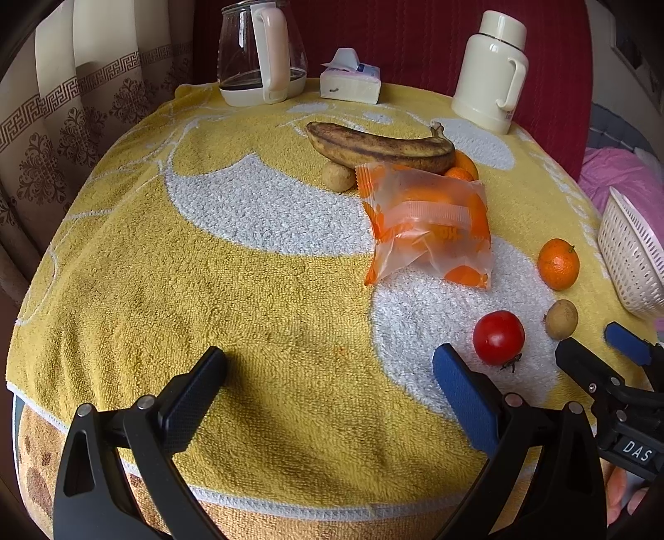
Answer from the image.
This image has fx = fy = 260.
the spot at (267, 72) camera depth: 256 millimetres
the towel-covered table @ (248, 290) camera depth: 137 millimetres
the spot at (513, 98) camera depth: 255 millimetres
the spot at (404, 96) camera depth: 374 millimetres
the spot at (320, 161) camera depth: 217 millimetres
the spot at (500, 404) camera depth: 62 millimetres
